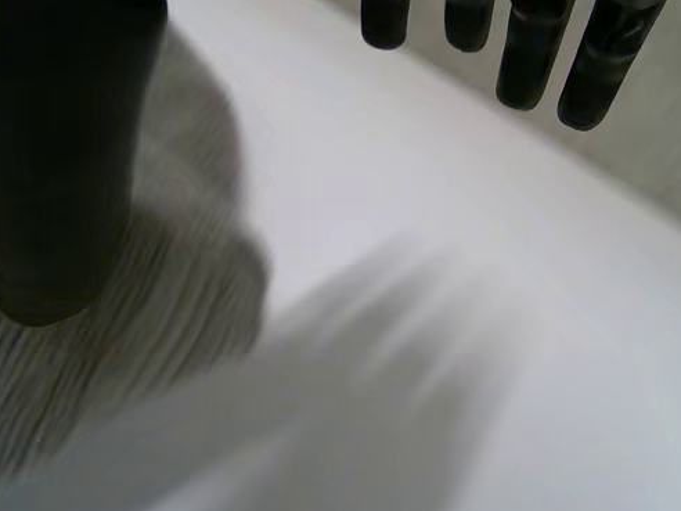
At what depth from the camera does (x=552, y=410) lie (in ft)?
1.01

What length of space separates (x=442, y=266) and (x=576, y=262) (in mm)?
137

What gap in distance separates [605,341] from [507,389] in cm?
10.6

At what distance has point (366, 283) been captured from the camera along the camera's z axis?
334 millimetres

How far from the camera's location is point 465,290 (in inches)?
14.14

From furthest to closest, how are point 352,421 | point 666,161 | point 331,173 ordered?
point 666,161 > point 331,173 > point 352,421

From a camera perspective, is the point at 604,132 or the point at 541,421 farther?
the point at 604,132

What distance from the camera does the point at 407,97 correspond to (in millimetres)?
574

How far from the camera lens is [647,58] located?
530 mm

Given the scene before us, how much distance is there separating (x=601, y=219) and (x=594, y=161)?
105mm

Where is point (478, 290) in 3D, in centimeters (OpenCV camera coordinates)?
(9.2, 2.3, 36.3)

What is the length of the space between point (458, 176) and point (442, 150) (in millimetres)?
44

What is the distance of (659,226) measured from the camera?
562 mm

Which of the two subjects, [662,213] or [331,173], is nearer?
[331,173]

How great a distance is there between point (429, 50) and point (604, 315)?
403 mm

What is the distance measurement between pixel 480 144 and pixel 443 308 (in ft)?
0.87

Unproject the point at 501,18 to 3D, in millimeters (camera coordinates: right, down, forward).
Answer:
(181, -265, 593)

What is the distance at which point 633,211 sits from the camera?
1.855 ft

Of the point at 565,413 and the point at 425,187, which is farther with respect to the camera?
the point at 425,187

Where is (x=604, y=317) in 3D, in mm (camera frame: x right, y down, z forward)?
(191, 45, 388)

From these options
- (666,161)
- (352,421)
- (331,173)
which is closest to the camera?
(352,421)

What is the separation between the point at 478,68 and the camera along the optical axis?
0.63 metres

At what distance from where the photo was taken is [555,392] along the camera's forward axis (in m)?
0.32
